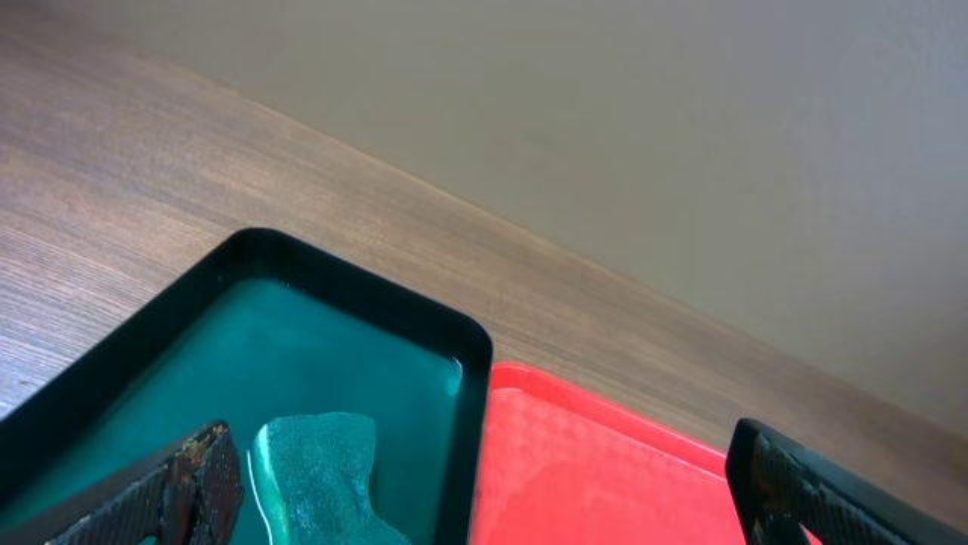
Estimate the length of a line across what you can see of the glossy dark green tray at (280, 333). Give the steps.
True span ≈ 21.8 cm
Edge pixels: (60, 375), (484, 392)
Span in pixels = √((484 - 60)² + (392 - 375)²) = 424 px
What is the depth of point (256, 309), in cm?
32.0
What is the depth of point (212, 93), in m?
0.540
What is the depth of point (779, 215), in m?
0.598
